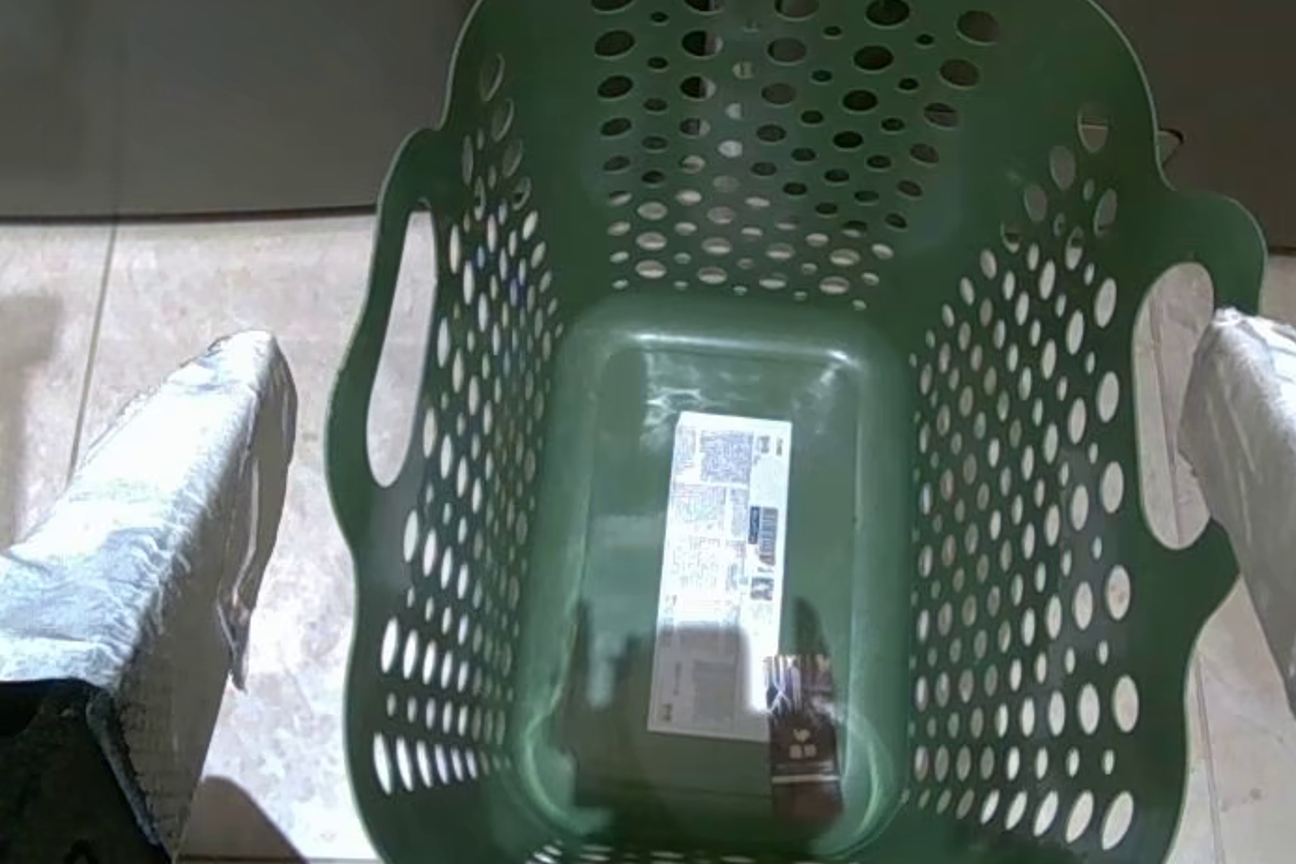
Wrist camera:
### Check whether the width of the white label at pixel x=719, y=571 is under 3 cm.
No.

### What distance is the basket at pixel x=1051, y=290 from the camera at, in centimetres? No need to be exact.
53

